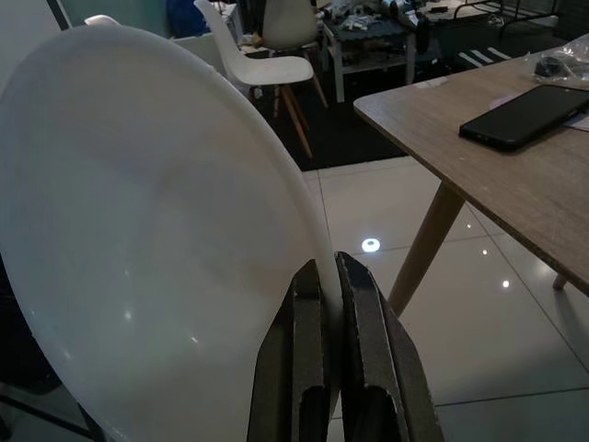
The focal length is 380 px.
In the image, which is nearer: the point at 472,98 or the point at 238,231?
the point at 238,231

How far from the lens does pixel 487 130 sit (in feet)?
1.39

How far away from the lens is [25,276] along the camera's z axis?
0.481 feet

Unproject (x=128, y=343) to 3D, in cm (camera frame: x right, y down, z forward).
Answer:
(-6.8, 4.9, 15.4)

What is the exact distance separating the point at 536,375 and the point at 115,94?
1.02m

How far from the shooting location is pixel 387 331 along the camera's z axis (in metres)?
0.07

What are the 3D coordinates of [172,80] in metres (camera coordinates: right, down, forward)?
(-0.031, -0.034, 0.093)

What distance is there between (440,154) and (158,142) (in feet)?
1.19

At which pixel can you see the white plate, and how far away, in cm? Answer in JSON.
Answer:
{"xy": [139, 239], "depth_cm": 14.9}

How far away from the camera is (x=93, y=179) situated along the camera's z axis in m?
0.14

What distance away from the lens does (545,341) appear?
3.035 ft

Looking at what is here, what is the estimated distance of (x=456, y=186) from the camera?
0.37 meters

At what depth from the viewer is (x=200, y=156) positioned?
0.12 metres

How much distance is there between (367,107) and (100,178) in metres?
0.47

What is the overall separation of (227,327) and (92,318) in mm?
59

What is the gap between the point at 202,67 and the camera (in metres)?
0.07

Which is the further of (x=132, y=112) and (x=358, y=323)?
(x=132, y=112)

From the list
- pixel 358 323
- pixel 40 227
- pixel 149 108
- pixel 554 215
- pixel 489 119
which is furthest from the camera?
pixel 489 119
